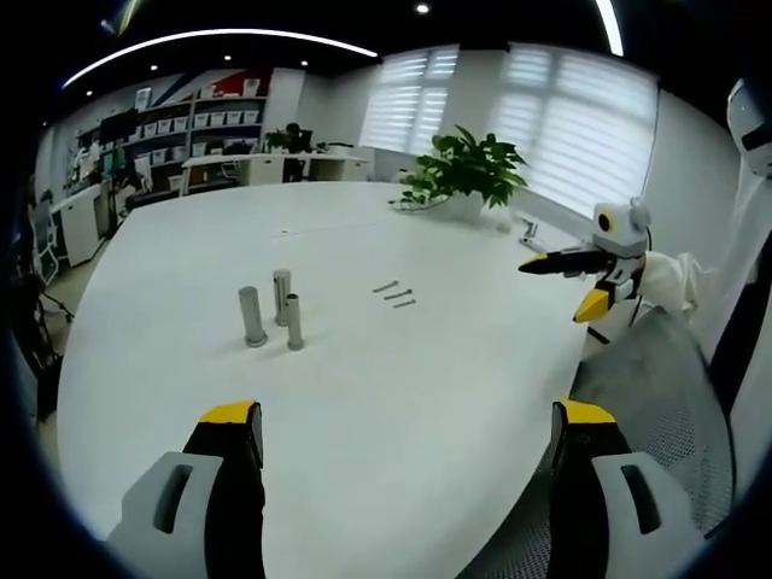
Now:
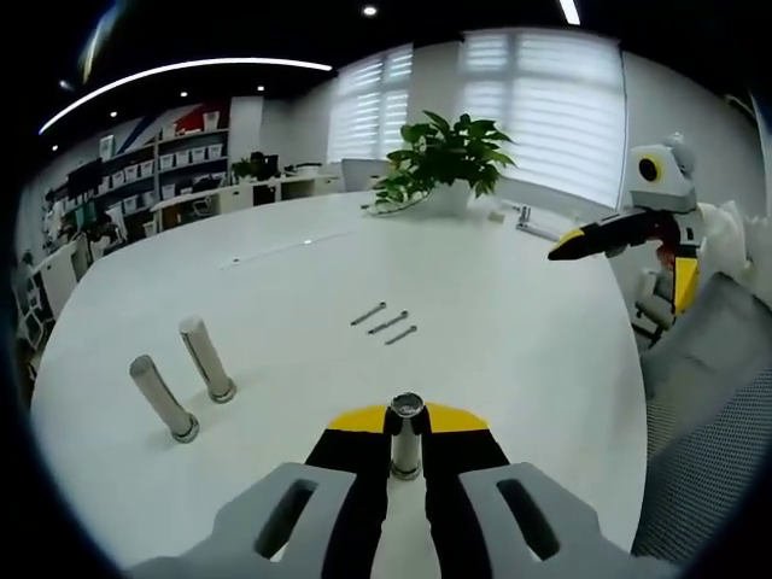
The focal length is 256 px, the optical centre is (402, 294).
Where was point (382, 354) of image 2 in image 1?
[390, 313]
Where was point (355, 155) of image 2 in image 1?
[387, 143]
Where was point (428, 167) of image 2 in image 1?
[450, 177]
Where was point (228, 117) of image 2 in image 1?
[268, 86]
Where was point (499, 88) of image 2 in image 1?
[535, 103]
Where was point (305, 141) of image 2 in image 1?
[341, 121]
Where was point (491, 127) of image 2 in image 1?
[512, 150]
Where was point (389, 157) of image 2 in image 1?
[418, 159]
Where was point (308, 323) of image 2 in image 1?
[343, 287]
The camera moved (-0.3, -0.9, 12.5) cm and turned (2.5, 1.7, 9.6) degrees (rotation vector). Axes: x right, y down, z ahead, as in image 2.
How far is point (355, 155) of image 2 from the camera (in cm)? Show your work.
Match in image 1: (387, 143)
Lens distortion: too large to triangulate
Estimated depth ~ 326.3 cm
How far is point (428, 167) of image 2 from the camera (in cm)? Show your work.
Match in image 1: (450, 177)
Lens distortion: too large to triangulate
Estimated depth ~ 71.5 cm
